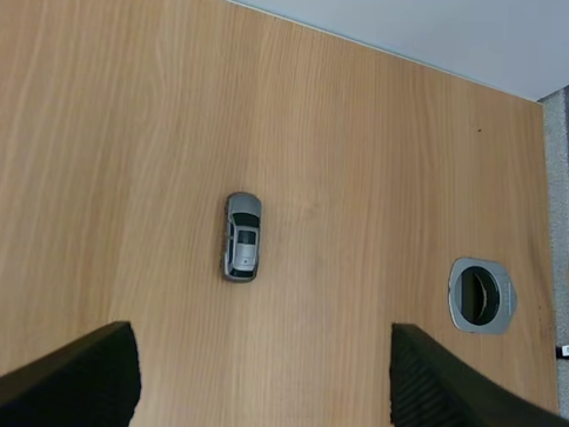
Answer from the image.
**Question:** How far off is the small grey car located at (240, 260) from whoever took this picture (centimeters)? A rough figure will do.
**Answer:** Estimated at 33 centimeters.

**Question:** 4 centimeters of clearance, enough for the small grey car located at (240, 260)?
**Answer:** yes

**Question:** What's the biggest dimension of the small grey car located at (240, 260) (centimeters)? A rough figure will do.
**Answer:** 7 centimeters, roughly.

